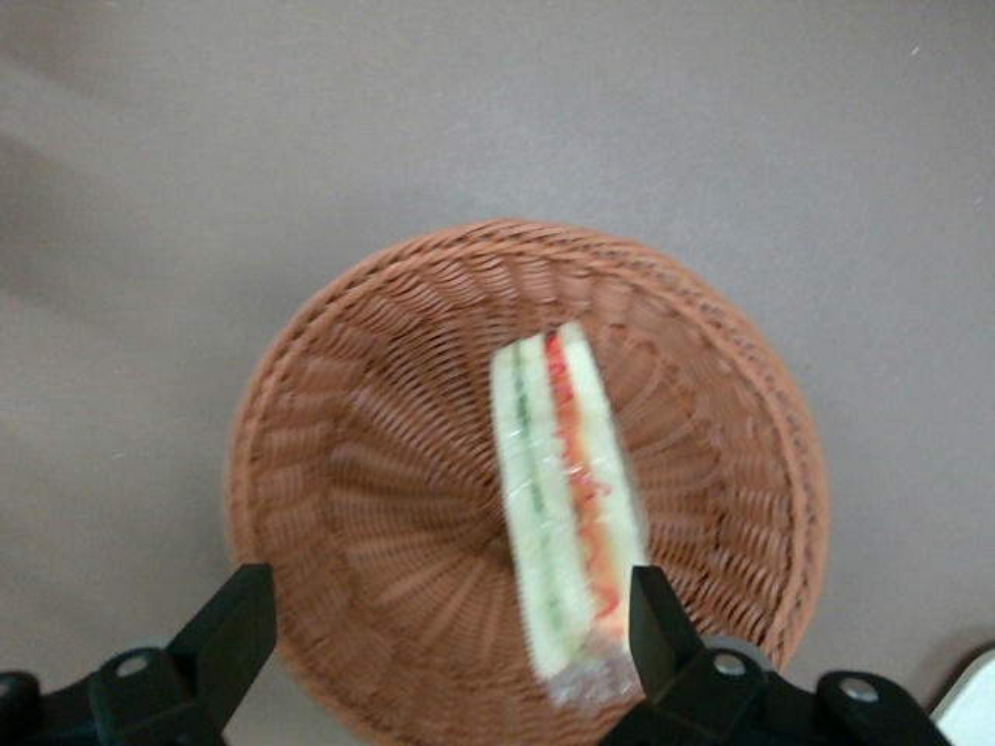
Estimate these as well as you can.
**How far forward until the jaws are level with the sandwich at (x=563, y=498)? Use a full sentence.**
Only counting the approach direction, the sandwich at (x=563, y=498) is forward of the fingertip plane by 8.0 cm.

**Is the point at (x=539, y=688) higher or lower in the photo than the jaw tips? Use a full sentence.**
The point at (x=539, y=688) is lower in the photo.

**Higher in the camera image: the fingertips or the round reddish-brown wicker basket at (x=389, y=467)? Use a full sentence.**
The round reddish-brown wicker basket at (x=389, y=467) is higher in the camera image.

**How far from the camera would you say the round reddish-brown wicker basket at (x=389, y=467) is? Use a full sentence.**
Measured from the camera, the round reddish-brown wicker basket at (x=389, y=467) is 33.6 cm away.

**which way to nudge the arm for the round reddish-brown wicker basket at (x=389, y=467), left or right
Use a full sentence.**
The round reddish-brown wicker basket at (x=389, y=467) lies to the gripper's left.

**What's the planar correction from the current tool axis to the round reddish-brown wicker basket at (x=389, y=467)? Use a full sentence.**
To center the round reddish-brown wicker basket at (x=389, y=467) on the tool axis, the gripper moves 5.0 cm to the left and 2.4 cm down.

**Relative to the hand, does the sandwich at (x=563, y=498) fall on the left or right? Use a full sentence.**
The sandwich at (x=563, y=498) is positioned to the gripper's right.

